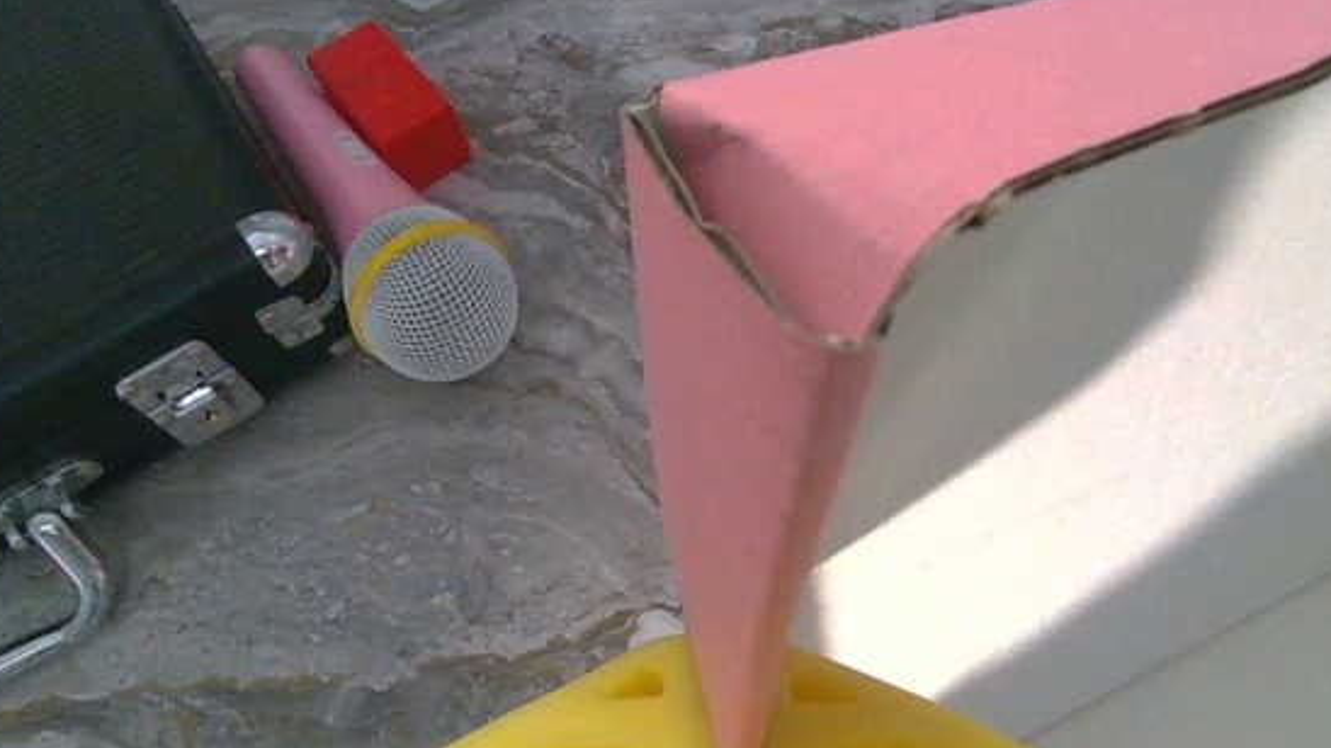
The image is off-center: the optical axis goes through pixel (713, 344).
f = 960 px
What translation vector, in centimeters, points from the camera to the microphone? Axes: x right, y down, z forward.
(-8.3, -1.6, 27.7)

